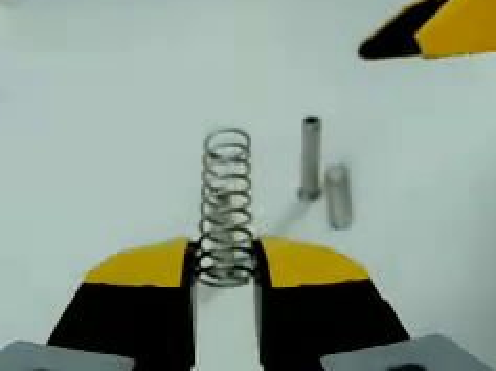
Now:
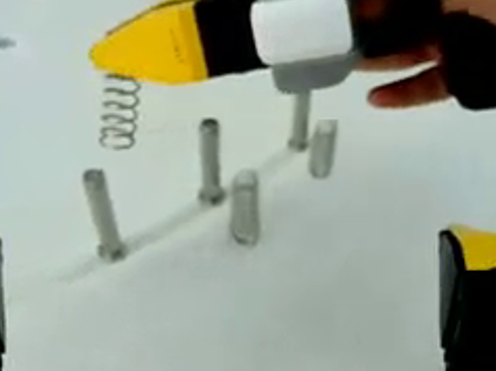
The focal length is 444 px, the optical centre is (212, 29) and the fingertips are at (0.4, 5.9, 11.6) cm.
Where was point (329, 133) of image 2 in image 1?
[341, 179]
